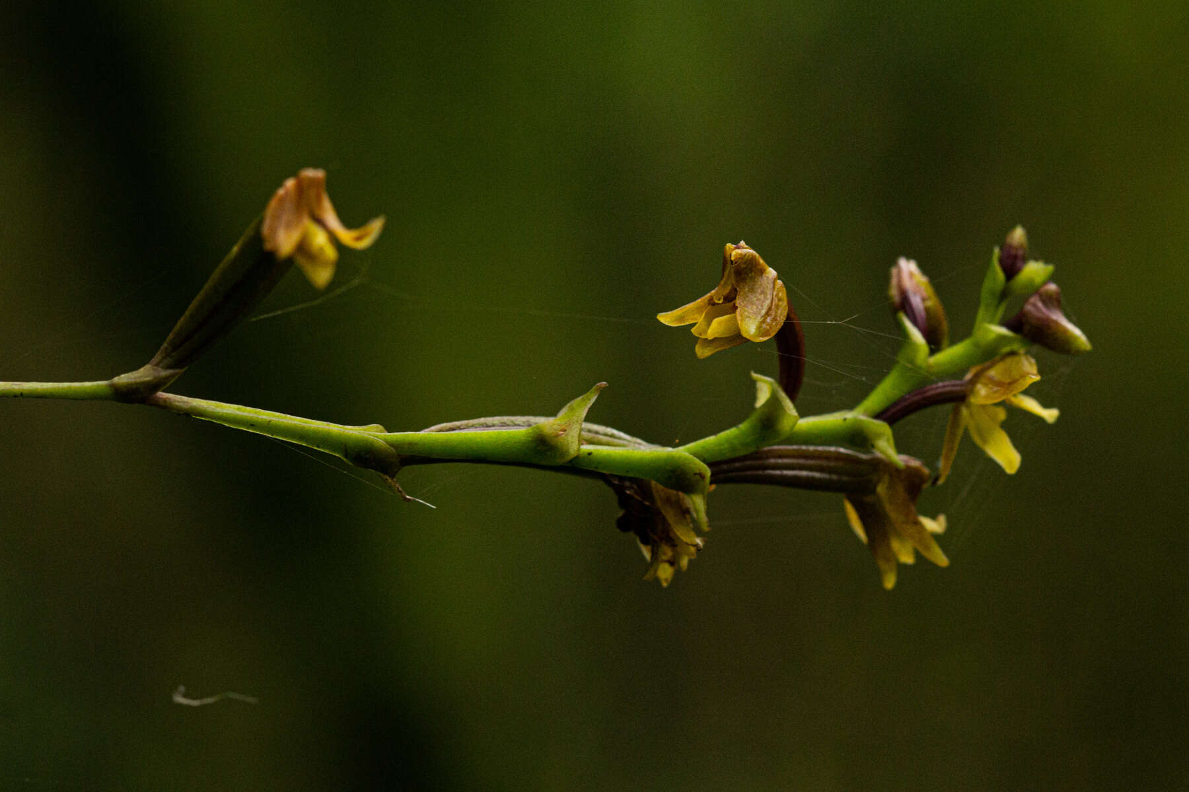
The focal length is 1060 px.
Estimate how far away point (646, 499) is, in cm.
9.3
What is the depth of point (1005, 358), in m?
0.099
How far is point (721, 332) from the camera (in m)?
0.090
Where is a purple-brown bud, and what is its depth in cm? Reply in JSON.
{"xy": [918, 301], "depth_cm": 10.5}
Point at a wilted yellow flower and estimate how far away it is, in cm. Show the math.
Location: (896, 519)
Edges: (887, 461), (894, 585)
Apparent size = √((894 − 887)² + (585 − 461)²) = 124 px
Actual size ≈ 1.2 cm
Distance from the camera = focal length × actual size ÷ apparent size = 1060 × 1.2 ÷ 124 = 10.3 cm
